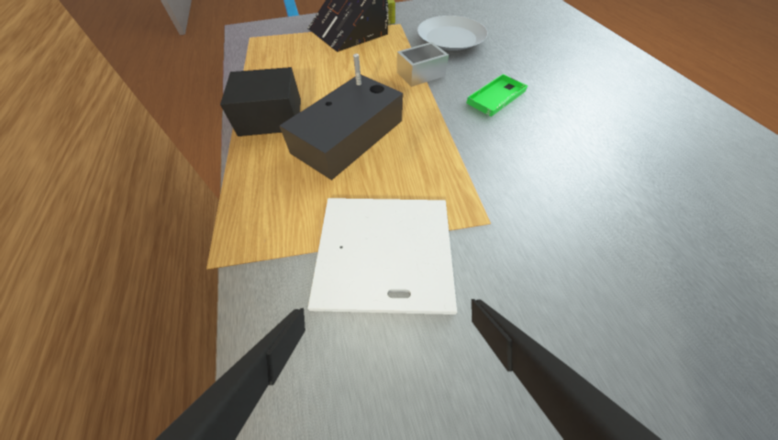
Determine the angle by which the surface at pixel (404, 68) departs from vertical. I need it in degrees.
0°.
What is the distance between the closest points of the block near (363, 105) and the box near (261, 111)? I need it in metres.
0.03 m.
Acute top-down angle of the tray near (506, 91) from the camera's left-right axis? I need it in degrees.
43°.
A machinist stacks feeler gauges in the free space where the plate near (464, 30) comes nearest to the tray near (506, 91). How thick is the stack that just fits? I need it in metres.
0.11 m.
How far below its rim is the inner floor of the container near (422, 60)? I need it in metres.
0.04 m.
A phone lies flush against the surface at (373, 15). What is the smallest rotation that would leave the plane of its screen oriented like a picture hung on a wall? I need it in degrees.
0°.
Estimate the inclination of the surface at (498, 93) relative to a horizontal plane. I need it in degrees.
0°.
